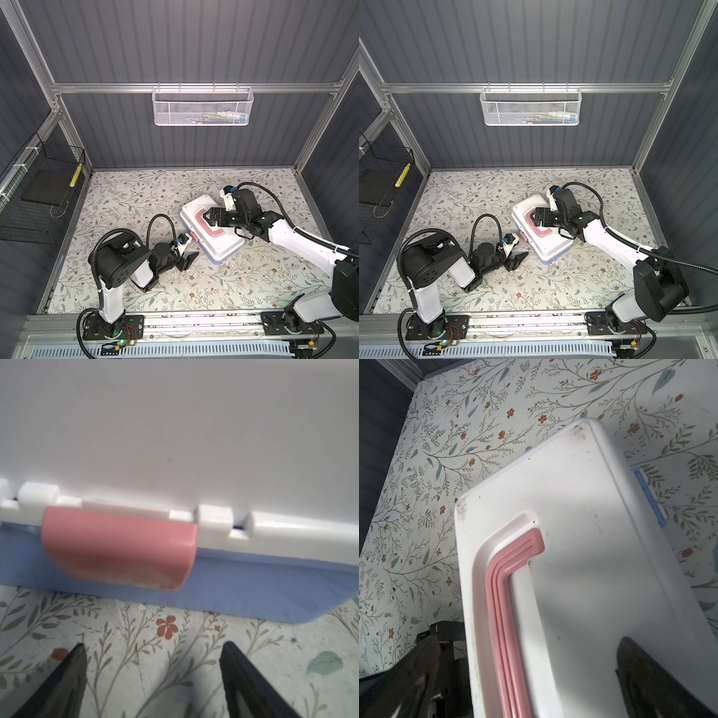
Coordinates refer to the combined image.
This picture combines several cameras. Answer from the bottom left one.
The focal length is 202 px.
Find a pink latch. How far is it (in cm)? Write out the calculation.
Pixel: (118, 548)
Endpoints: (41, 539), (194, 558)
Size in the image = √((194 - 41)² + (558 - 539)²) = 154 px
Actual size ≈ 4.7 cm
Distance from the camera = focal length × actual size / size in the image = 202 × 4.7 / 154 = 6.2 cm
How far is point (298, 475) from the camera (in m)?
0.062
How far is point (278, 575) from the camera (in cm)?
9.2
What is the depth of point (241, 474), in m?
0.063
